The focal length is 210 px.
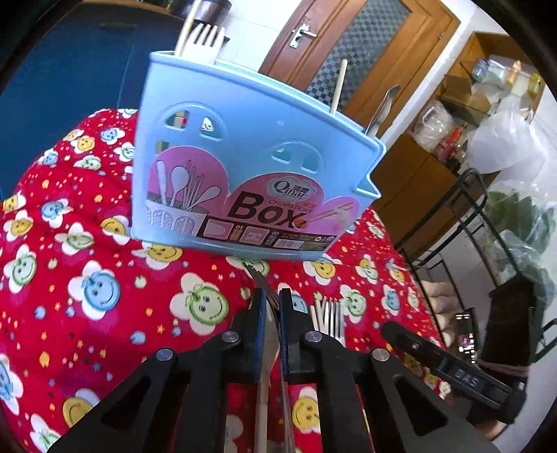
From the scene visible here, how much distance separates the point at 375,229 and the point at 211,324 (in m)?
0.330

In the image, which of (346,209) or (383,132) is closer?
(346,209)

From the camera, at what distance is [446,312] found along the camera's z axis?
0.375 m

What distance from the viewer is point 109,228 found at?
0.470 feet

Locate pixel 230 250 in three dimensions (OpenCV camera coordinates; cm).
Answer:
(-3.5, 0.9, 16.8)

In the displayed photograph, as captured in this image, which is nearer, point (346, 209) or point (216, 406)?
point (216, 406)

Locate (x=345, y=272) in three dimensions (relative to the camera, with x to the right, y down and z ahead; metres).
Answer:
(0.076, 0.036, 0.219)

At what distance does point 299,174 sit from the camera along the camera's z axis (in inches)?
4.82

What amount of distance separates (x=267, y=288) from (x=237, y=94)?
4.82 inches

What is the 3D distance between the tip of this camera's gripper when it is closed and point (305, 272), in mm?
71

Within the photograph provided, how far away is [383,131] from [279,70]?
0.746 metres

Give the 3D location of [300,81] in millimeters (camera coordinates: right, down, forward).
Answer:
(153, -898, 986)

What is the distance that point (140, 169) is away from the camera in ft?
0.347

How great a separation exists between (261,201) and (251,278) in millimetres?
59

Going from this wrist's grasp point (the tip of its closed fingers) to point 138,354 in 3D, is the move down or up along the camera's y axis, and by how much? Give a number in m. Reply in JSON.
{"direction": "down", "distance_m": 0.034}

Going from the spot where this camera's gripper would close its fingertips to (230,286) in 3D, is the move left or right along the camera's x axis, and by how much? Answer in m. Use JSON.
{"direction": "left", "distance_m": 0.030}

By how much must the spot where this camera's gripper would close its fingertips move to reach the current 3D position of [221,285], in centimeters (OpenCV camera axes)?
(-3.6, -0.2, 1.4)

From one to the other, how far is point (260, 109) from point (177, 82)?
0.043 m

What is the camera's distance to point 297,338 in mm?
80

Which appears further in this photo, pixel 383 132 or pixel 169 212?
pixel 383 132

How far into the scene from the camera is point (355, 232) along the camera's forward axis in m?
0.324

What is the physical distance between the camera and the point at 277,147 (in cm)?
10.8

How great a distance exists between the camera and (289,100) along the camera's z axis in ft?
0.288

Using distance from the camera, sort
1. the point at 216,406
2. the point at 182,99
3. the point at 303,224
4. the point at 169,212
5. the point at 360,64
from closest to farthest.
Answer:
the point at 216,406, the point at 182,99, the point at 169,212, the point at 303,224, the point at 360,64

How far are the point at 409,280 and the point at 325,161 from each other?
0.890 ft

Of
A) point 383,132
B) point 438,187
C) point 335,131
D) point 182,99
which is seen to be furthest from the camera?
point 383,132

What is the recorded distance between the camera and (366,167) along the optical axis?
13.0cm
